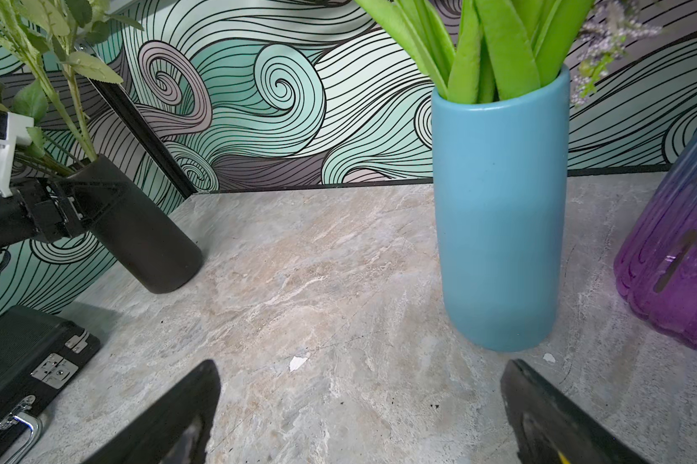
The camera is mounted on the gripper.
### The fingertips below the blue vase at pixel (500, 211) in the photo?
yes

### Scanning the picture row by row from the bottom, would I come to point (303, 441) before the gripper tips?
yes

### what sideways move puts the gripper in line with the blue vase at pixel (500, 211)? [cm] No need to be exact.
right by 9 cm

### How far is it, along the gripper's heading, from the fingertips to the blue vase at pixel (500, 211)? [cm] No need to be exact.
10 cm

